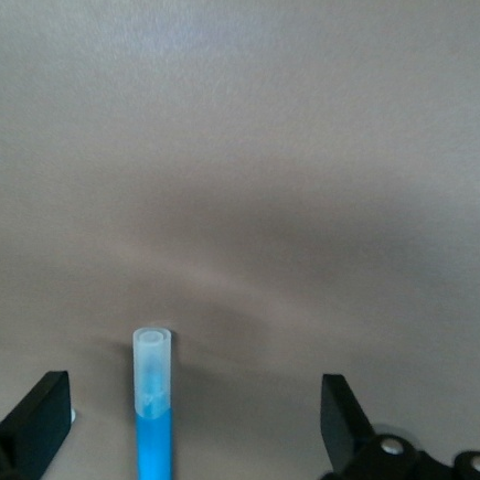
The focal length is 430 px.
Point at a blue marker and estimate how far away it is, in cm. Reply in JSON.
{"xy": [151, 342], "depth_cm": 17.5}
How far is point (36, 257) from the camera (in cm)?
17.1
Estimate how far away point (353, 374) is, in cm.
17.9
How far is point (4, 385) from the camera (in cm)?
18.7
